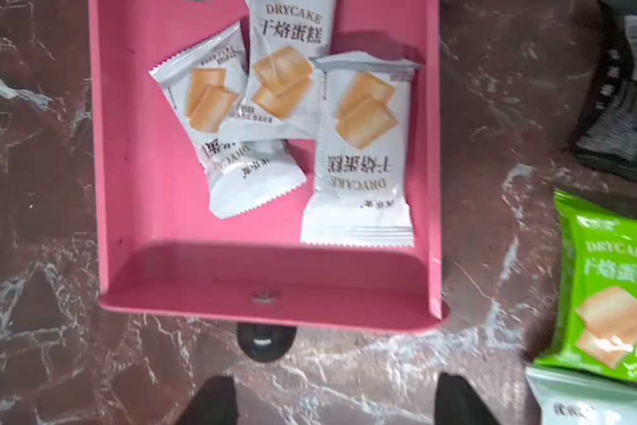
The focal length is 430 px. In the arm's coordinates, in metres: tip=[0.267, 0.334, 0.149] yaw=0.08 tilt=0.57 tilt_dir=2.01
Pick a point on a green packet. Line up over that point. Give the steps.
Green packet: at (614, 249)
Where the gripper would land: (391, 277)
Gap right in the picture ≈ 0.101 m
Gap up in the picture ≈ 0.018 m
Picture right, in the arm's axes = (cos(yaw), sin(yaw)) = (cos(0.08), sin(0.08)) = (0.997, 0.080)
Picture up, in the arm's axes = (-sin(yaw), cos(yaw)) = (-0.080, 0.997)
Move = gap right × picture right + gap up × picture up = 0.101 × (0.997, 0.080) + 0.018 × (-0.080, 0.997) = (0.099, 0.026) m
Target = tip + move = (0.267, 0.334) + (0.099, 0.026) = (0.366, 0.360) m
Length of the move = √(0.099² + 0.026²) = 0.102 m
Lined up to begin with (within 0.02 m)? 0.102 ≥ 0.02, so no
